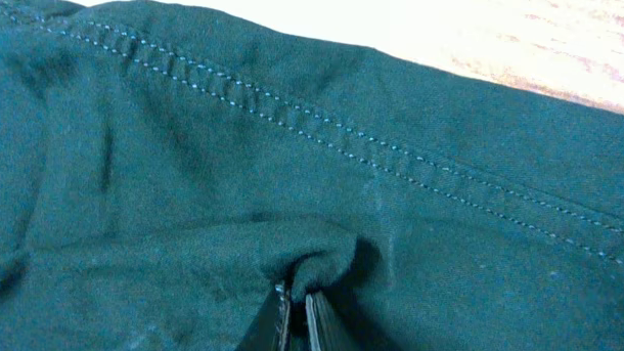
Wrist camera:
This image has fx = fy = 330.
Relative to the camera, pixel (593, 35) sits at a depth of 3.6 inches.
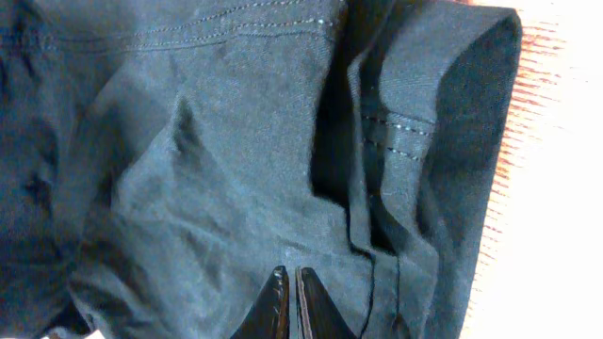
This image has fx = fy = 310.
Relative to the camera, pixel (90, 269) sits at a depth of 8.1 inches.
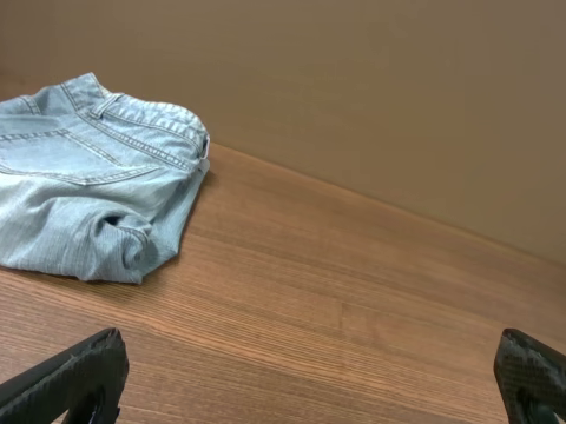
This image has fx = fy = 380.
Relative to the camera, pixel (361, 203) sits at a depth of 24.0 inches.
